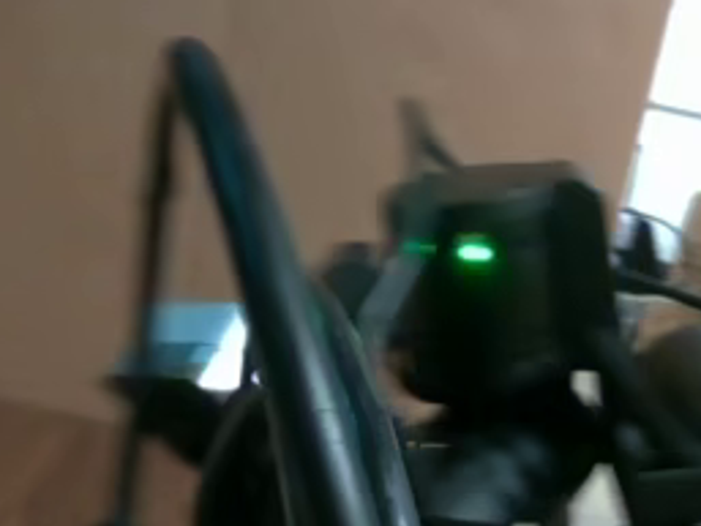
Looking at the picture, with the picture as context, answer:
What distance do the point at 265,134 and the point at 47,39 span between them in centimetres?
22.2

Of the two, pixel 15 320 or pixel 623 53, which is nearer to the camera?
pixel 623 53

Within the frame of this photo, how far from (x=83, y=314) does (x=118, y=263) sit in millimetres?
69

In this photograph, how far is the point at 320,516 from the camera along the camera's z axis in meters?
0.070

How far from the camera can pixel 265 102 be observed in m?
0.854

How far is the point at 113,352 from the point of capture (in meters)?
0.928

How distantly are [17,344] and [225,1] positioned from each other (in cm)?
41.3

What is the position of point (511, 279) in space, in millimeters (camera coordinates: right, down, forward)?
(48, 5, 262)

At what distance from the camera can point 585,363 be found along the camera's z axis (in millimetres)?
274

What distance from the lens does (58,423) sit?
924 millimetres

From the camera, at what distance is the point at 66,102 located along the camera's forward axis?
34.01 inches

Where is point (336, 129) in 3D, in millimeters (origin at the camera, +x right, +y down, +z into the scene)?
(-12, -128, 858)

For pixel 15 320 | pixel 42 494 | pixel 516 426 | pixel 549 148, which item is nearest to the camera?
pixel 516 426

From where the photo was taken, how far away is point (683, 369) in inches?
11.34

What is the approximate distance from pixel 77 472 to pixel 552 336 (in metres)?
0.685

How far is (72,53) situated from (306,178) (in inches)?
9.84

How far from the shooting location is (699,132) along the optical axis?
145.47 inches

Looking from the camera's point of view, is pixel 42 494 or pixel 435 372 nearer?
pixel 435 372

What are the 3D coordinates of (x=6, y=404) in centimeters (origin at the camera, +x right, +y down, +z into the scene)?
(-36.1, 15.0, 94.0)

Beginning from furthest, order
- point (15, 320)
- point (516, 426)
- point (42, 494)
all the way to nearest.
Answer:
point (15, 320)
point (42, 494)
point (516, 426)

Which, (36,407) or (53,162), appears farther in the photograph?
(36,407)

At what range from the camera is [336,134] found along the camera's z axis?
2.818ft

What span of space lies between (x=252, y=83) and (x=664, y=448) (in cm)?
65.4
